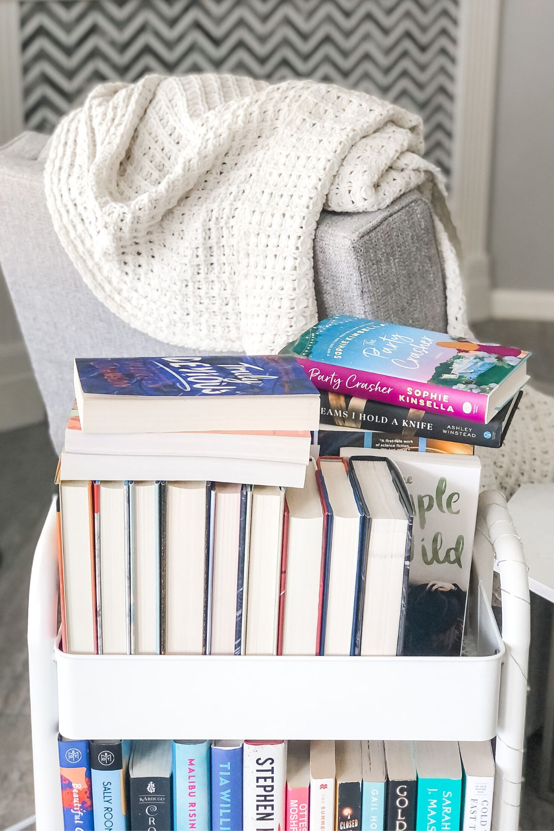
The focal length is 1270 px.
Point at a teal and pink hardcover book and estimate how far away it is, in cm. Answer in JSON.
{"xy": [409, 366], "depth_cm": 125.2}
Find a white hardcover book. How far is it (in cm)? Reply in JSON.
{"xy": [181, 469], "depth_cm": 109.1}
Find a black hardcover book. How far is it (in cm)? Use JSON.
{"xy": [414, 420], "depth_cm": 122.5}
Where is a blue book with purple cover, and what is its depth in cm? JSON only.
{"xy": [194, 394], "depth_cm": 108.8}
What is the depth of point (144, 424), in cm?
108.0
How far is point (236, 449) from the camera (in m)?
1.089
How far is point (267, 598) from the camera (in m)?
1.121
